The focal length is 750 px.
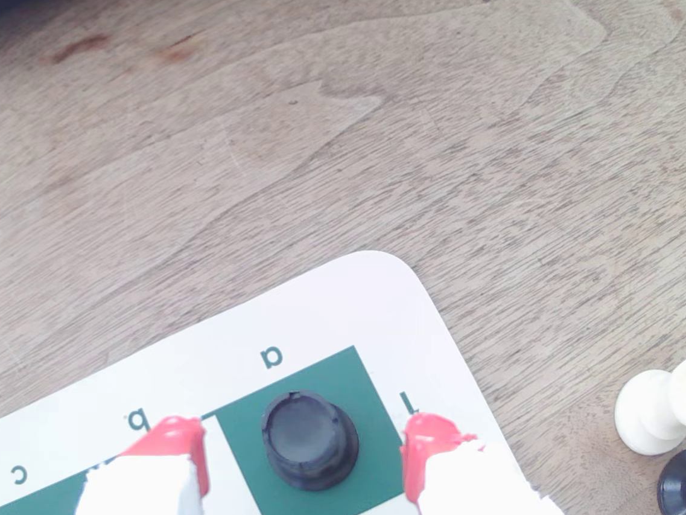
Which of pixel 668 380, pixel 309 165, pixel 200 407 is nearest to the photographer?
pixel 668 380

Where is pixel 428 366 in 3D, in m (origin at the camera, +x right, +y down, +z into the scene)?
(0.021, 0.026, 0.177)

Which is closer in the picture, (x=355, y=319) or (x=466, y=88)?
(x=355, y=319)

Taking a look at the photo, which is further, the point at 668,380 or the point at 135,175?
the point at 135,175

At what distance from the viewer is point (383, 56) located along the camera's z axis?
213 millimetres

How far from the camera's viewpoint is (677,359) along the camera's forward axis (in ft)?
0.577

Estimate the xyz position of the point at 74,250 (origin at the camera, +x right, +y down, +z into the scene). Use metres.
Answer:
(-0.074, -0.002, 0.194)

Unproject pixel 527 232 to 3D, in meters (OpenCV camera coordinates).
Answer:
(0.048, -0.007, 0.190)

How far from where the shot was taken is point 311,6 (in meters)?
0.221

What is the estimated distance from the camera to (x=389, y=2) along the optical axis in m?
0.220

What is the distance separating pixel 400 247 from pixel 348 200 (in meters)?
0.019

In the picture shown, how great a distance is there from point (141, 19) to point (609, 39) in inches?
5.90

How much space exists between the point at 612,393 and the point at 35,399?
0.149m

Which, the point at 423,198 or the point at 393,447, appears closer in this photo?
the point at 393,447

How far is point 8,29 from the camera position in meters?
0.228

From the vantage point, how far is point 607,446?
16.9 cm

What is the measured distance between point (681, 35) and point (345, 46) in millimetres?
113

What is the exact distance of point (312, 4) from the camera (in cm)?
22.2

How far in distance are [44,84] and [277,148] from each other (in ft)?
0.274

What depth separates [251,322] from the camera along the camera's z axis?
0.184 m

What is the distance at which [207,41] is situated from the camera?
0.218 meters

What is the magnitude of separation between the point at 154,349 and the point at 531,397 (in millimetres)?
94

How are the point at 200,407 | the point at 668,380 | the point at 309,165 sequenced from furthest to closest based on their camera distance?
the point at 309,165 > the point at 200,407 > the point at 668,380
